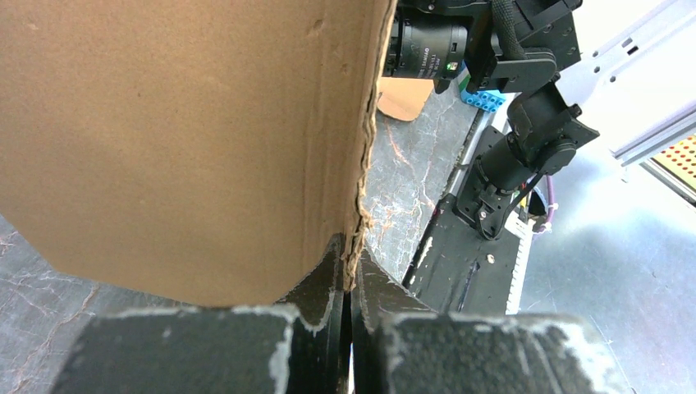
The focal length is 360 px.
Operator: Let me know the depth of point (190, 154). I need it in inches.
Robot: 5.2 in
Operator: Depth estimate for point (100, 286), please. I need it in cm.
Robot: 25.2 cm
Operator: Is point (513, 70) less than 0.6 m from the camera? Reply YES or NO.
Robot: YES
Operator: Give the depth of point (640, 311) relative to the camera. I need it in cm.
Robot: 48.5 cm
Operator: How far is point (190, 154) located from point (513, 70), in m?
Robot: 0.233 m
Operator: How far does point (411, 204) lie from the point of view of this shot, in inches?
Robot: 16.2 in
